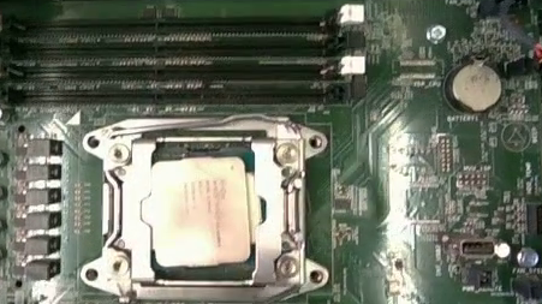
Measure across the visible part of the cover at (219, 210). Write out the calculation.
Real span ≈ 8.3 cm
Edges: (101, 210), (303, 210)
Span in pixels = 303 - 101 = 202 px
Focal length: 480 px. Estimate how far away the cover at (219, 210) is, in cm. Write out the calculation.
Depth = focal length × real span / span in pixels = 480 × 8.3 / 202 = 19.7 cm
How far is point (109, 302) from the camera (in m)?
0.199
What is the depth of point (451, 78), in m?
0.197
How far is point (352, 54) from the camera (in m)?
0.186
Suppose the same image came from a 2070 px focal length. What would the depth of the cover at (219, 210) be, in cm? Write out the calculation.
Depth = focal length × real span / span in pixels = 2070 × 8.3 / 202 = 85.1 cm
